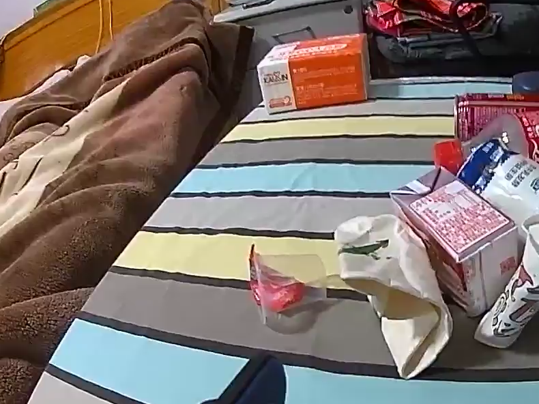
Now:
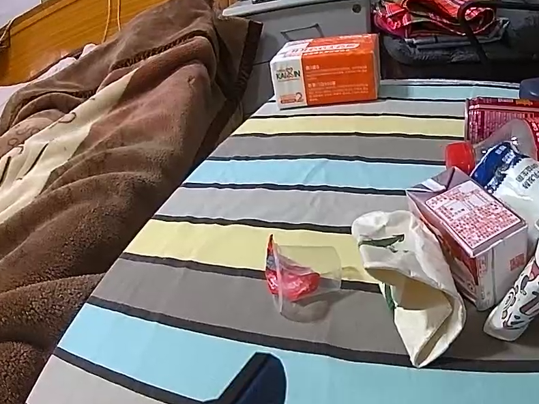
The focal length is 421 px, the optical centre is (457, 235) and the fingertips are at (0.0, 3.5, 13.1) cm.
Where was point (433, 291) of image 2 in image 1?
[416, 300]
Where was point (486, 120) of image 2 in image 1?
[475, 117]
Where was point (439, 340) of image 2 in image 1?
[427, 350]
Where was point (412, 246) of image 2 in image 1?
[396, 252]
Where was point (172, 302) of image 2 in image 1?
[159, 316]
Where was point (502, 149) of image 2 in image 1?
[490, 146]
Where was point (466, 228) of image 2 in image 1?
[451, 231]
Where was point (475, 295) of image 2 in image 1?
[466, 301]
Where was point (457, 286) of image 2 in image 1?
[445, 292]
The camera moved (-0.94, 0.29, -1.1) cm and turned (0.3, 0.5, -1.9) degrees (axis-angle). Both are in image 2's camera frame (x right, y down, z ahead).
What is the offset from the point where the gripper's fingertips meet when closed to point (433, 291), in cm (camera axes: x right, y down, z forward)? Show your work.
Same point in image 1: (416, 300)
Lens distortion: small
Corrected for the turn = (416, 300) rotated by (-0.3, -0.5, 1.9) degrees = (410, 301)
Parallax in x = 410 - 433 = -23 px
Pixels from centre = 410 - 457 = -47 px
Depth = (focal length × move right - pixels from centre × move ahead) / parallax = (421 × (-0.94) - (-47) × (-1.1)) / (-23) = (-395.74 - 51.7) / (-23) = -447.44 / (-23) = 19.5 cm
Right of the camera = (x - centre x) × depth / focal length = (433 - 457) × 19.5 / 421 = -1.1 cm
Down from the camera = (y - centre y) × depth / focal length = (291 - 235) × 19.5 / 421 = 2.6 cm
Offset = (right, down, depth) - fingertips = (-1.1, 2.6, 19.5) - (0.0, 3.5, 13.1) = (-1.1, -0.9, 6.4) cm
Between the fingers? no
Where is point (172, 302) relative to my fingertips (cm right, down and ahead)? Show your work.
Same point in image 1: (159, 316)
Lens distortion: too large to triangulate
Estimated depth ≈ 22.9 cm
Right of the camera ≈ -18.8 cm
Down from the camera ≈ 4.4 cm
Offset = (right, down, depth) - fingertips = (-18.8, 4.4, 22.9) - (0.0, 3.5, 13.1) = (-18.8, 0.9, 9.8) cm
Between the fingers? no
